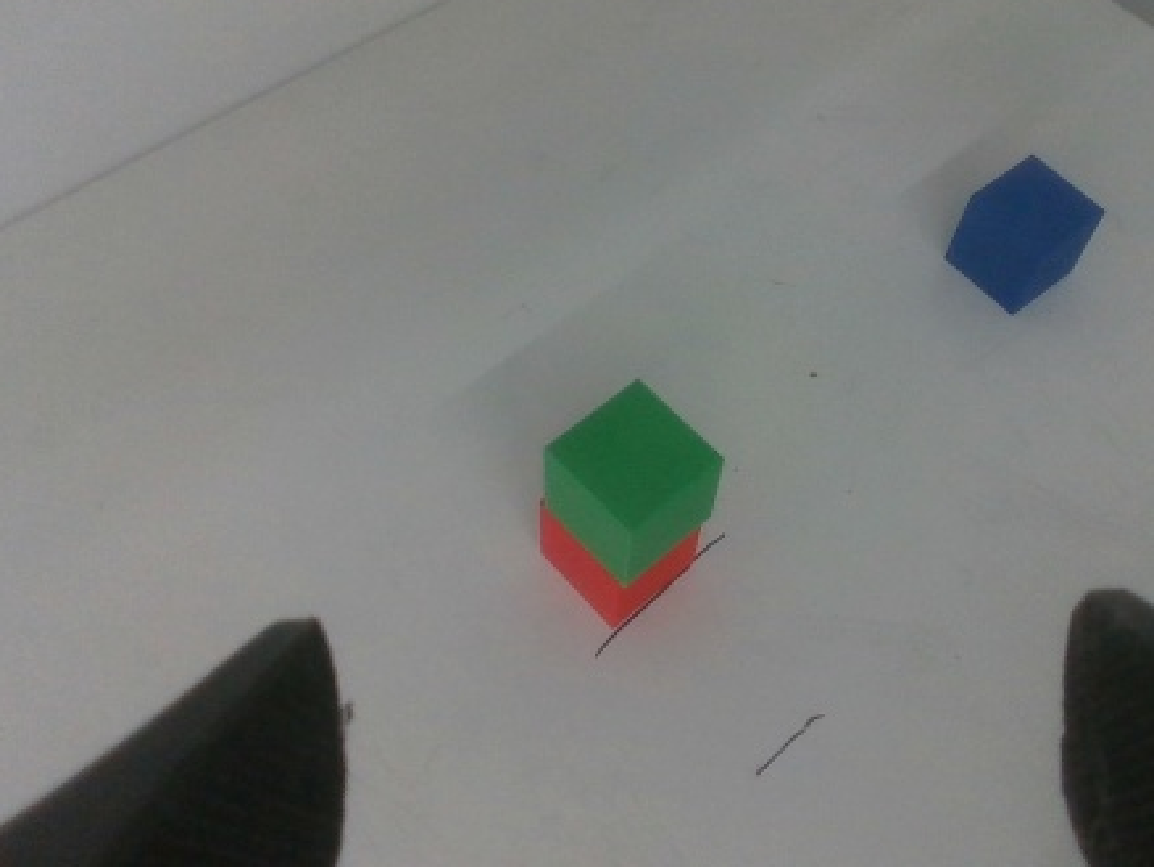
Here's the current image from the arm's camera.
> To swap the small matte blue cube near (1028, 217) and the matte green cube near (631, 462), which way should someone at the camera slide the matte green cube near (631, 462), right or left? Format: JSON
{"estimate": "right"}
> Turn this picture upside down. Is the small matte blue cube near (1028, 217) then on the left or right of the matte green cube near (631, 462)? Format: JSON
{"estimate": "left"}
